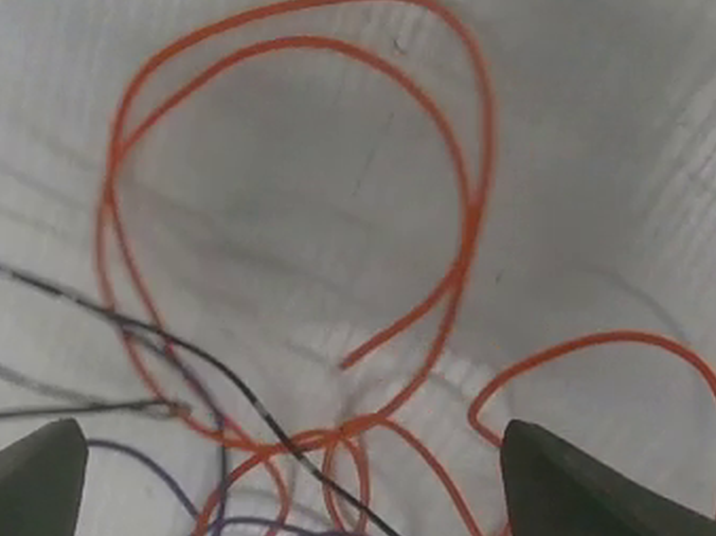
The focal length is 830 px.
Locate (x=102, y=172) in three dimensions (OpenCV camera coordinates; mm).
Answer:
(-56, -21, 181)

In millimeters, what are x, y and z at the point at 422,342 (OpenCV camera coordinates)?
(14, 16, 183)

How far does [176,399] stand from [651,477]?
4.35 inches

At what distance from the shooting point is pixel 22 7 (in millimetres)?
172

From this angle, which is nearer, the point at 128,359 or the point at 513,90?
the point at 513,90

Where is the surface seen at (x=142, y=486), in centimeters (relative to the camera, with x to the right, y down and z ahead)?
(-5.5, 5.6, 20.5)

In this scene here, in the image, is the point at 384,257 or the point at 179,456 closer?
the point at 384,257

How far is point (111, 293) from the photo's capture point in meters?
0.190

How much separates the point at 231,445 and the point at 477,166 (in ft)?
0.288

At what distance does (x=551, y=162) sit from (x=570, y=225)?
0.044ft

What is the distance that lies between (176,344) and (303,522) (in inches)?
2.17

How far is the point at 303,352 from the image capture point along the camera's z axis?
187 millimetres

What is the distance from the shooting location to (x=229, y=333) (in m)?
0.188

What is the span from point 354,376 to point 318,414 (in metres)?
0.013

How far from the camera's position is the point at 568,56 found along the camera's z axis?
0.162 m

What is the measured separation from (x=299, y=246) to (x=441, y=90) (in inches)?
1.71

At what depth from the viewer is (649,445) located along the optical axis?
182 millimetres

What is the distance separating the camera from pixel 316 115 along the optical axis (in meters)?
0.171

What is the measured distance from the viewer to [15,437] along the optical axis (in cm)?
20.6

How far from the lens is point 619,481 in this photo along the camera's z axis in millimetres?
115
